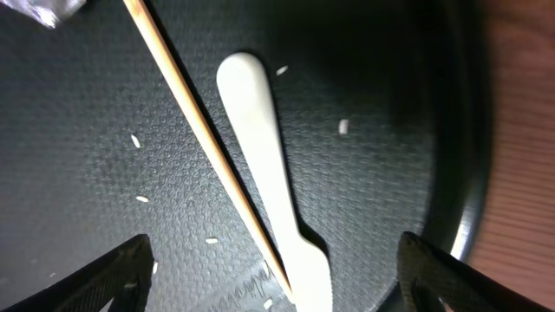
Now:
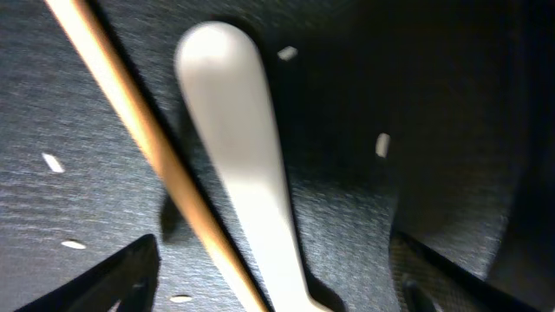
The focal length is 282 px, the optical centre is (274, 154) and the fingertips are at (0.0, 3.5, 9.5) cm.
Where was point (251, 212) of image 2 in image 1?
[261, 174]
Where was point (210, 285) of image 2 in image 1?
[232, 230]
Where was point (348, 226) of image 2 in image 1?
[325, 184]
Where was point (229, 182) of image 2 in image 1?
[246, 153]
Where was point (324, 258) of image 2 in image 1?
[310, 208]
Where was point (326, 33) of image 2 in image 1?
[304, 57]
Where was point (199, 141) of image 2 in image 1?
[227, 126]
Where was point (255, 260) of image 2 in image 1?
[264, 210]
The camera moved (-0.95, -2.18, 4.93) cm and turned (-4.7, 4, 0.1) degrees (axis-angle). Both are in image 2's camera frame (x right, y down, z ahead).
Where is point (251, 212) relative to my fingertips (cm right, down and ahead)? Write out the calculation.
In image 1: (261, 174)
Lens distortion: small
Corrected for the turn = (261, 174) rotated by (4.7, -4, -0.1) degrees = (241, 151)
Disparity in y = 151 - 212 = -61 px
Pixels from centre = 151 - 154 = -3 px
Depth = (focal length * move down - pixels from centre * move ahead) / disparity = (282 * (-2.18) - (-3) * 4.93) / (-61) = (-614.76 - (-14.79)) / (-61) = -599.97 / (-61) = 9.8 cm
Right of the camera = (x - centre x) * depth / focal length = (251 - 274) * 9.8 / 282 = -0.8 cm
Down from the camera = (y - centre y) * depth / focal length = (212 - 154) * 9.8 / 282 = 2.0 cm
From the fingertips = (right, down, depth) - fingertips = (-0.8, 2.0, 9.8) - (0.0, 3.5, 9.5) = (-0.8, -1.5, 0.3) cm
Between the fingers? maybe
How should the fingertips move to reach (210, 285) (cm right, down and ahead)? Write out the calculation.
In image 1: (232, 230)
Lens distortion: small
Corrected for the turn = (232, 230) rotated by (4.7, -4, -0.1) degrees = (213, 207)
Disparity in y = 207 - 285 = -78 px
Pixels from centre = 207 - 154 = 53 px
Depth = (focal length * move down - pixels from centre * move ahead) / disparity = (282 * (-2.18) - 53 * 4.93) / (-78) = (-614.76 - 261.29) / (-78) = -876.05 / (-78) = 11.2 cm
Right of the camera = (x - centre x) * depth / focal length = (210 - 274) * 11.2 / 282 = -2.5 cm
Down from the camera = (y - centre y) * depth / focal length = (285 - 154) * 11.2 / 282 = 5.2 cm
From the fingertips = (right, down, depth) - fingertips = (-2.5, 5.2, 11.2) - (0.0, 3.5, 9.5) = (-2.5, 1.7, 1.7) cm
Between the fingers? no
